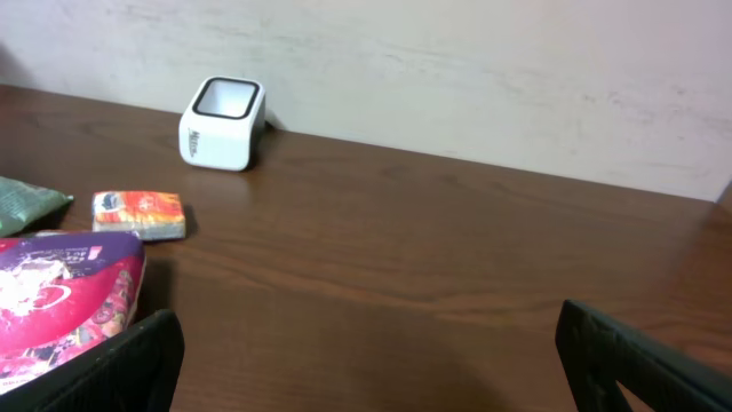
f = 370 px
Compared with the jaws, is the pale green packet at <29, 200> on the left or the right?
left
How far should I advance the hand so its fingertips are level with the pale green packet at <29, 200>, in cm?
22.2 centimetres
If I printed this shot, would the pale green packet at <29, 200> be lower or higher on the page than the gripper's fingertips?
higher
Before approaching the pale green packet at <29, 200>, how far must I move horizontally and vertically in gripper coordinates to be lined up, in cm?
left by 29.5 centimetres; down by 6.0 centimetres
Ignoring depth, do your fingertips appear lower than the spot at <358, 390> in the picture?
no
